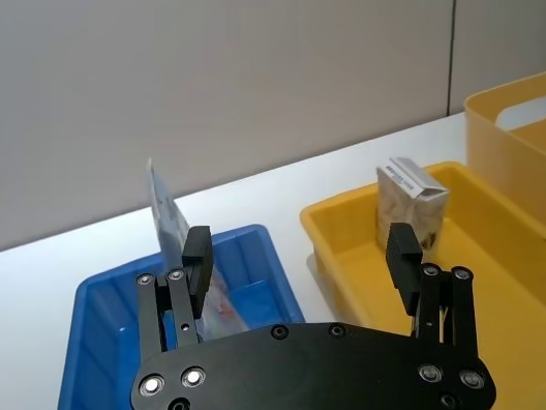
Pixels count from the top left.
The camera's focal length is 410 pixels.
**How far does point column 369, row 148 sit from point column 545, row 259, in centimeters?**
33.2 cm.

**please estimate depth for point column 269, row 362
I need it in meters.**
0.117 m.

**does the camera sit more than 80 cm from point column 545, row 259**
No.

